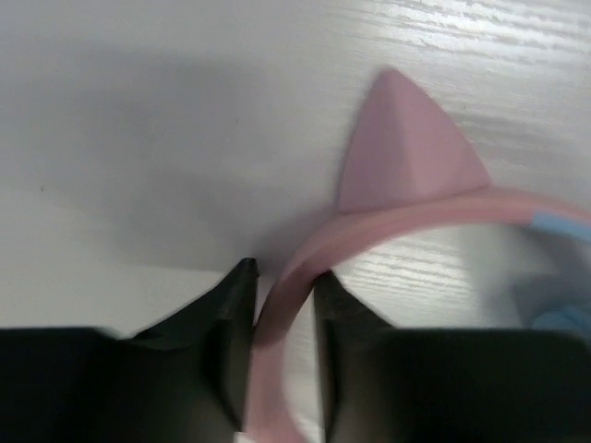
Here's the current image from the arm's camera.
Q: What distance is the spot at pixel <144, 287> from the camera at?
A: 6.0 inches
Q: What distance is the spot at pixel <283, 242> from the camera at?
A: 5.6 inches
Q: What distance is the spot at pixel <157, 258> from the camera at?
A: 5.8 inches
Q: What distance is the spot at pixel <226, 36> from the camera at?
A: 4.5 inches
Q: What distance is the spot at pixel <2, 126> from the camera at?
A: 5.0 inches
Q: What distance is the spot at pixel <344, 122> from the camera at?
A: 4.9 inches
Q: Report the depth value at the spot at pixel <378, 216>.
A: 4.9 inches
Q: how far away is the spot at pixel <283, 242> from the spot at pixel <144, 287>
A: 2.5 inches
